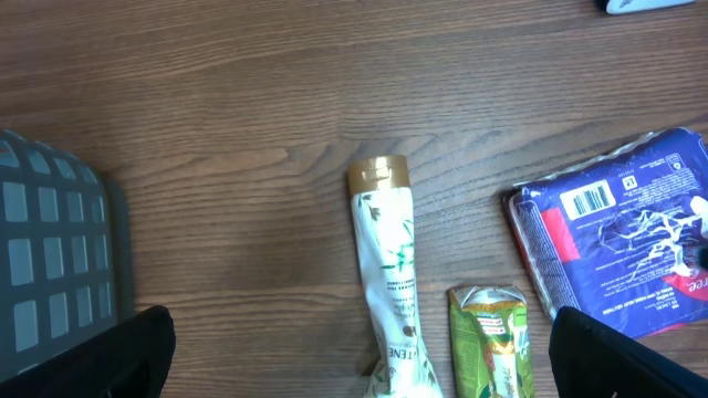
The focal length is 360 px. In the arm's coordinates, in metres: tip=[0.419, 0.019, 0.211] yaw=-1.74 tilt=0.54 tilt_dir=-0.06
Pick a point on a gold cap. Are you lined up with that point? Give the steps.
Gold cap: at (377, 173)
Spot straight below the gripper: (368, 265)
Error right in the image: about 0.007 m
Error up in the image: about 0.068 m
Image right, in the arm's axes = (cos(yaw), sin(yaw)) = (cos(-1.74), sin(-1.74)) = (-0.168, -0.986)
Image up, in the arm's axes = (-sin(yaw), cos(yaw)) = (0.986, -0.168)
Move = error right * image right + error up * image up = 0.007 * (-0.168, -0.986) + 0.068 * (0.986, -0.168) = (0.066, -0.018) m
Goal = tip + move = (0.419, 0.019) + (0.066, -0.018) = (0.485, 0.001) m
Length of the move = sqrt(0.066^2 + (-0.018)^2) = 0.068 m
Lined up (within 0.02 m)? 0.068 >= 0.02, so no
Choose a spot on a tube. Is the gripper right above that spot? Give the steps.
Tube: at (404, 377)
Spot straight below the gripper: (368, 265)
Error right in the image: about 0.025 m
Error up in the image: about -0.076 m
Image right, in the arm's axes = (cos(yaw), sin(yaw)) = (cos(-1.74), sin(-1.74)) = (-0.168, -0.986)
Image up, in the arm's axes = (-sin(yaw), cos(yaw)) = (0.986, -0.168)
Move = error right * image right + error up * image up = 0.025 * (-0.168, -0.986) + (-0.076) * (0.986, -0.168) = (-0.079, -0.012) m
Goal = tip + move = (0.419, 0.019) + (-0.079, -0.012) = (0.340, 0.007) m
Length of the move = sqrt((-0.079)^2 + (-0.012)^2) = 0.080 m
Lined up (within 0.02 m)? 0.080 >= 0.02, so no
